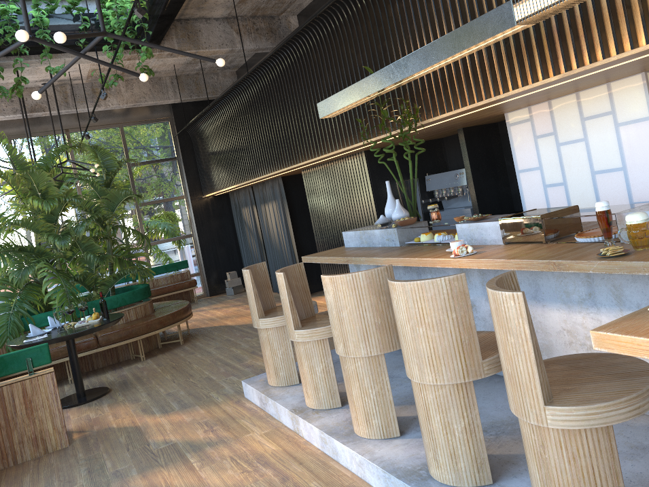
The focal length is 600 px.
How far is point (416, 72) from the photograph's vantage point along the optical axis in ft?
13.7

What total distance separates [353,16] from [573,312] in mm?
3867

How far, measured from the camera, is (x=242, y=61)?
1163 centimetres

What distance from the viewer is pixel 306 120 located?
7436mm

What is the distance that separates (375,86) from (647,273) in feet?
9.36

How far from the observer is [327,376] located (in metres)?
4.20

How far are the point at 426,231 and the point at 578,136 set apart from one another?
1709 mm

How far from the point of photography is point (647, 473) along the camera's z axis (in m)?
2.56

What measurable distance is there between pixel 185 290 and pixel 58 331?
228 inches

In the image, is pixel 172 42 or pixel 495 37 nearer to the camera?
pixel 495 37

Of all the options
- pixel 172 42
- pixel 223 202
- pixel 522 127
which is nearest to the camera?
pixel 522 127

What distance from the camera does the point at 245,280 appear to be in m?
4.99

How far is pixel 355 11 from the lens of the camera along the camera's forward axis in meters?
5.82

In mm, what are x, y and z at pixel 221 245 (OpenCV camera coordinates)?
(-2139, 28, 12870)

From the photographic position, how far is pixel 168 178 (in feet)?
41.5

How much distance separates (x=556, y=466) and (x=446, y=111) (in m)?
3.46

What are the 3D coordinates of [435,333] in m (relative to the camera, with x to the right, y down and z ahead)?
(0.50, 0.40, 2.72)

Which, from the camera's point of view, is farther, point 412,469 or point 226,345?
point 226,345

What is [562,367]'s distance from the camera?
2.39 meters

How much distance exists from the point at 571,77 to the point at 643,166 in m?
1.21

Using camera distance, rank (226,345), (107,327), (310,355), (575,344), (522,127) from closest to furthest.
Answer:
(575,344) < (310,355) < (522,127) < (107,327) < (226,345)

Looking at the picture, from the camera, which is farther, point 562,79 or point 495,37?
point 562,79

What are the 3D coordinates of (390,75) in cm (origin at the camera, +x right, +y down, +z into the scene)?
(50, -128, 449)
